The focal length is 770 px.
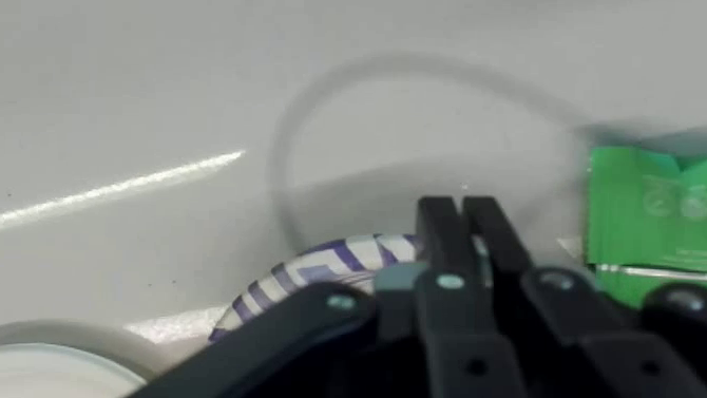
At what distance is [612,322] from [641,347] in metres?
0.015

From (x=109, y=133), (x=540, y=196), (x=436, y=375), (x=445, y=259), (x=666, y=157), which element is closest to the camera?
(x=436, y=375)

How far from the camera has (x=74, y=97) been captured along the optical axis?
288mm

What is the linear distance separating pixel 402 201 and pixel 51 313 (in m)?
0.152

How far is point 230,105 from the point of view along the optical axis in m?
0.278

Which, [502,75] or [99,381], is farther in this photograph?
[99,381]

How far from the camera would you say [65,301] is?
309 mm

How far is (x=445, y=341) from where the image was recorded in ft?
0.348

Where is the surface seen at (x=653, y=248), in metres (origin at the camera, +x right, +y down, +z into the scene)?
(0.094, 0.015, 0.249)

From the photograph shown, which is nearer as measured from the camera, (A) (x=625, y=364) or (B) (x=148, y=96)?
(A) (x=625, y=364)

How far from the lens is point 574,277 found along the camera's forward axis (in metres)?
0.133

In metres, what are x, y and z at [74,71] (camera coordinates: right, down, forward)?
(-0.105, -0.048, 0.285)

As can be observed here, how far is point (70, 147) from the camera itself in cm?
29.2

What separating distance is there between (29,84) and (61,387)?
124mm

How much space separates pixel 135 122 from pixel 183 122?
1.9 cm

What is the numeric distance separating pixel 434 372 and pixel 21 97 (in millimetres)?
245

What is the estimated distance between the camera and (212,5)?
270mm

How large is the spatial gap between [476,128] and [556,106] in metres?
0.027

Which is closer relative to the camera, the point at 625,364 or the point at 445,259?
the point at 625,364

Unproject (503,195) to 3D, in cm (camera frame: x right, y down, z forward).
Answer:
(5.1, -0.1, 26.9)

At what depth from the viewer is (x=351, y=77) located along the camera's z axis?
0.268 metres

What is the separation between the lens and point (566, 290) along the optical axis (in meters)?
0.128

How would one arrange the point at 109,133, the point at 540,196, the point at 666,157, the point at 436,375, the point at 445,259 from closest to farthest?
the point at 436,375 < the point at 445,259 < the point at 666,157 < the point at 540,196 < the point at 109,133
